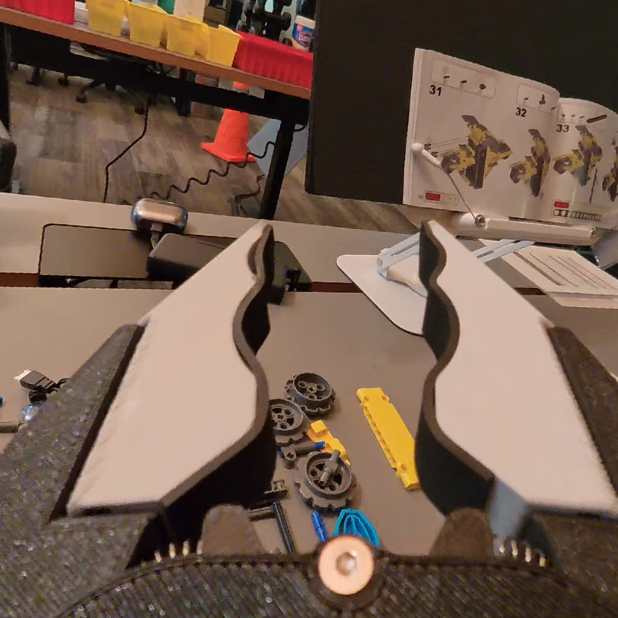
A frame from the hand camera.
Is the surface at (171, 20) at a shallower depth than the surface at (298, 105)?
yes

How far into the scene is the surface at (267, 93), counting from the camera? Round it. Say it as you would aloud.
one hundred sixty-nine centimetres

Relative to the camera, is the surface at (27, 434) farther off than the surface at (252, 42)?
no

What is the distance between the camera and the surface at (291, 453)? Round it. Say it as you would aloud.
thirty-one centimetres

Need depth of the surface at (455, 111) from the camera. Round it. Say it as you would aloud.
thirty-seven centimetres

